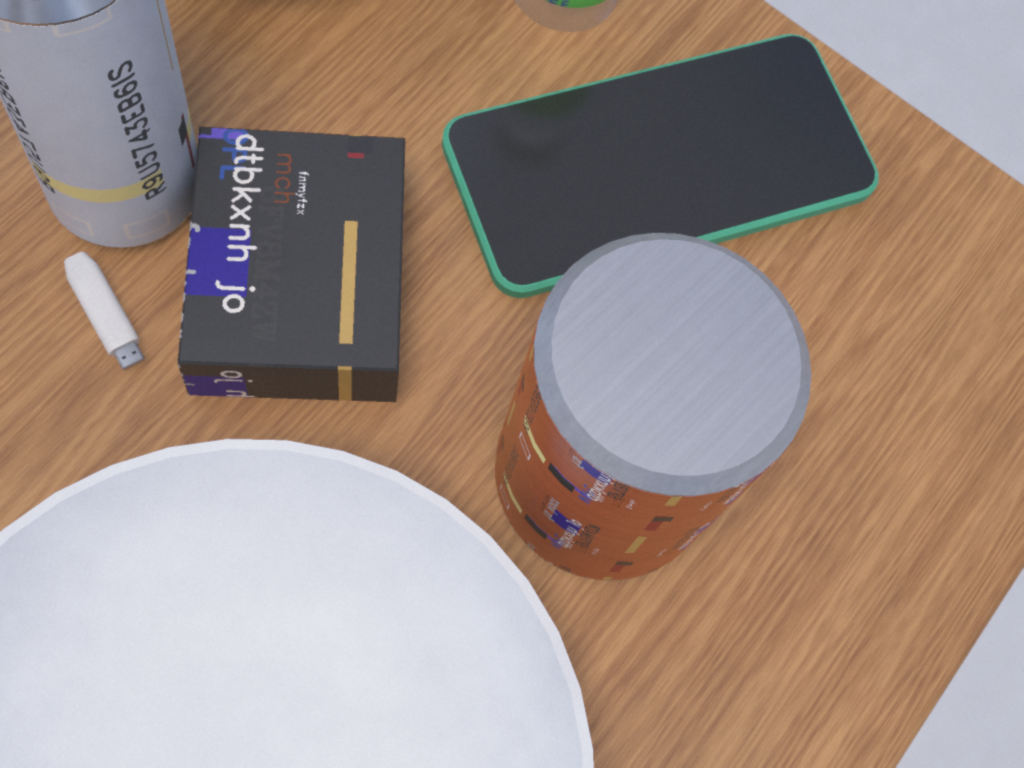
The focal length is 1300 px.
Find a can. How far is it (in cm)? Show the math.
Pixel: (648, 403)
Edge pixels: (543, 307), (735, 499)
Size in the image = √((735 − 543)² + (499 − 307)²) = 272 px
Physical size ≈ 7.1 cm
Distance = focal length × physical size ÷ size in the image = 1300 × 7.1 ÷ 272 = 33.9 cm
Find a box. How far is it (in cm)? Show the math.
Pixel: (294, 266)
Edge pixels: (286, 398), (297, 132)
Size in the image = √((297 − 286)² + (398 − 132)²) = 266 px
Physical size ≈ 9.0 cm
Distance = focal length × physical size ÷ size in the image = 1300 × 9.0 ÷ 266 = 44.0 cm
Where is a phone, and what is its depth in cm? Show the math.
Pixel: (657, 158)
Edge pixels: (467, 213), (845, 106)
Size in the image = √((845 − 467)² + (213 − 106)²) = 393 px
Physical size ≈ 15.3 cm
Distance = focal length × physical size ÷ size in the image = 1300 × 15.3 ÷ 393 = 50.6 cm
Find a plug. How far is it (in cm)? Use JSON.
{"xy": [103, 310], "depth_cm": 43.2}
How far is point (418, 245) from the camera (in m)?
0.461
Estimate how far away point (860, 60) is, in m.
1.604
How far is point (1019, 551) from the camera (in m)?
0.445
